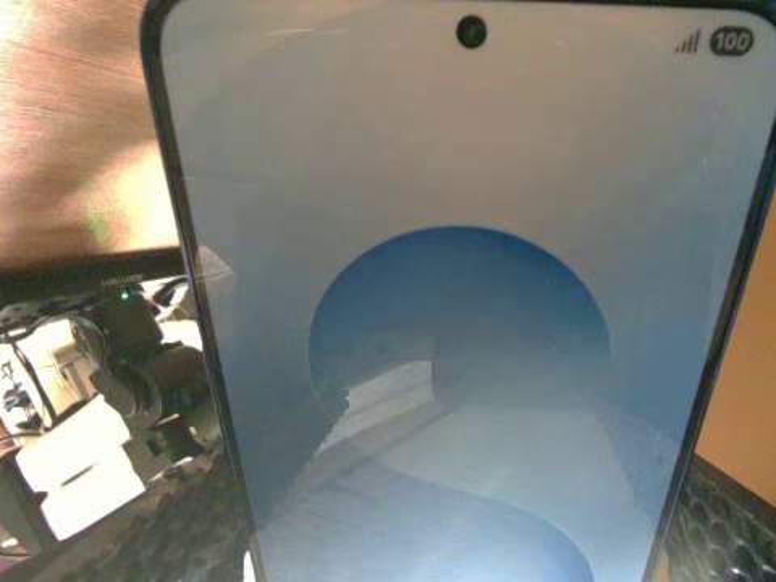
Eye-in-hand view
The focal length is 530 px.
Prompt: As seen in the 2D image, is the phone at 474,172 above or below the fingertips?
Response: above

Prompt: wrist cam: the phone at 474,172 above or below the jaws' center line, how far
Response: up 57 mm

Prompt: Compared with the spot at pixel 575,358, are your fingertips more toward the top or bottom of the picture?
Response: bottom

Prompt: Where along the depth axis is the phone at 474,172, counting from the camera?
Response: 64 mm

